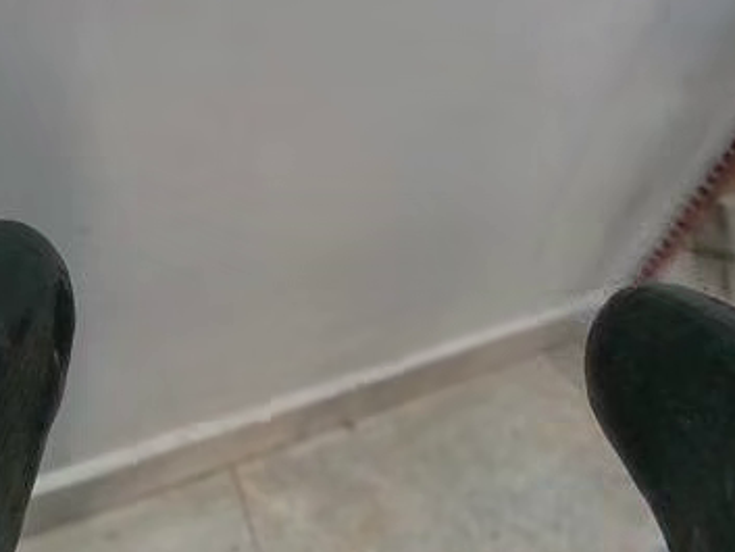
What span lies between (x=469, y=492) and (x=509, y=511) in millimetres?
52

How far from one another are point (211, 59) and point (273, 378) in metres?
0.44

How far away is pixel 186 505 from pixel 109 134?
50.4 cm

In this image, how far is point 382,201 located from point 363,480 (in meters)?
0.38

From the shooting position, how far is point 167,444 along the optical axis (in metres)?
0.88

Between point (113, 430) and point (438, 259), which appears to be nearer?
point (113, 430)

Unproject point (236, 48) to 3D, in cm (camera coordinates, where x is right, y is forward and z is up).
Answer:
(-9.1, 57.7, 15.7)

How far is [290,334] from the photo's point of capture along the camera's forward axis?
88.2 centimetres

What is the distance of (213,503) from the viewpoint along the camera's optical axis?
0.94m

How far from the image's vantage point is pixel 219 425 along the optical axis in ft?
3.01

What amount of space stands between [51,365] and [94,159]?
51.4 centimetres

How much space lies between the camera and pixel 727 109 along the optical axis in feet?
3.62

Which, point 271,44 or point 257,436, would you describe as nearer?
point 271,44

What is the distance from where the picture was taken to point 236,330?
32.29 inches

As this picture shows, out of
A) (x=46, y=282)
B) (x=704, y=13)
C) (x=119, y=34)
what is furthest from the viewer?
(x=704, y=13)

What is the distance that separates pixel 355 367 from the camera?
3.326 feet

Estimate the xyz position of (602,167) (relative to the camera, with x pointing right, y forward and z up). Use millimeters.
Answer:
(273, 1021, 127)

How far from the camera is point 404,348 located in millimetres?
1054

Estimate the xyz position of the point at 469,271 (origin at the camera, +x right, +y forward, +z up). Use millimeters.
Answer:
(117, 1008, 5)

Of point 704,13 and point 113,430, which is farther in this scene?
point 704,13

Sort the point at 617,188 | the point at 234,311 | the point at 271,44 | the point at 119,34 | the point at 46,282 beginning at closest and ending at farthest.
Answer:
1. the point at 46,282
2. the point at 119,34
3. the point at 271,44
4. the point at 234,311
5. the point at 617,188

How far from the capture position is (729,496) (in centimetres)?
8.1

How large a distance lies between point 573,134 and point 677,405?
2.880 feet
